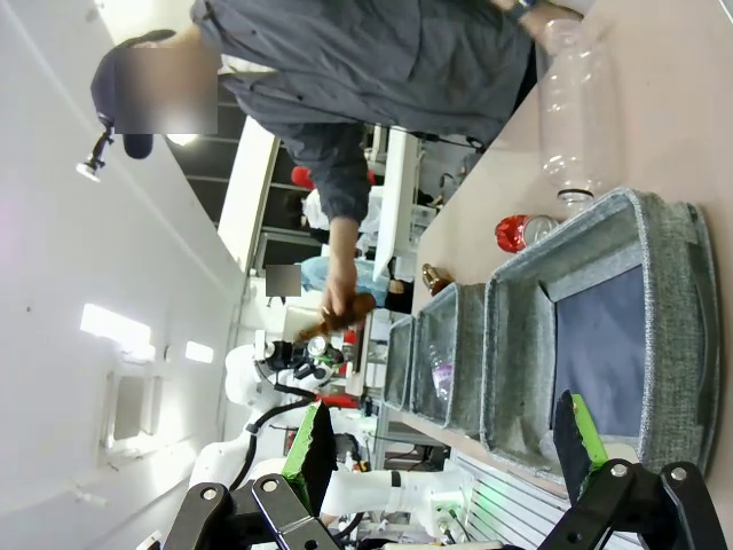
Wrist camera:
Tell me if the point at [79, 323] is nearer to the camera than 100 cm. Return a boolean.
=> False
Looking at this photo, what's the depth of the point at [249, 322]?
=> 587 cm.
Next, the distance between the point at [249, 322] and the point at [154, 311].
=> 264 cm.
